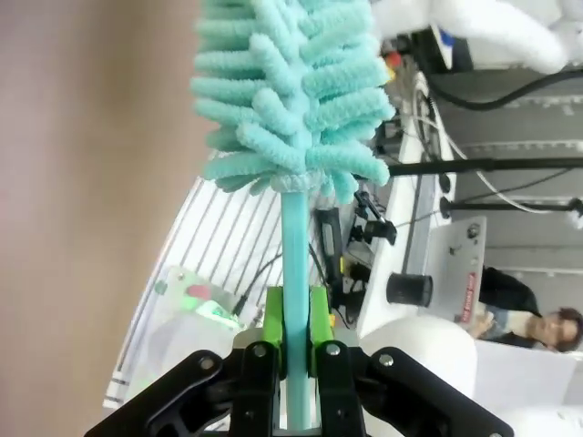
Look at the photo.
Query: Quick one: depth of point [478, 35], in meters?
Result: About 0.537 meters.
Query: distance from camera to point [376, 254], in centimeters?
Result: About 76.3 centimeters.
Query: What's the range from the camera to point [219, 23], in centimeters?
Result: About 10.0 centimeters.
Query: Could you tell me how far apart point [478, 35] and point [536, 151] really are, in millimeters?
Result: About 2450 millimeters.
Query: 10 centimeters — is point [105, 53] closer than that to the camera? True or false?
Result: False.
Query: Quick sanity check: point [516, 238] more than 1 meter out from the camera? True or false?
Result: True.
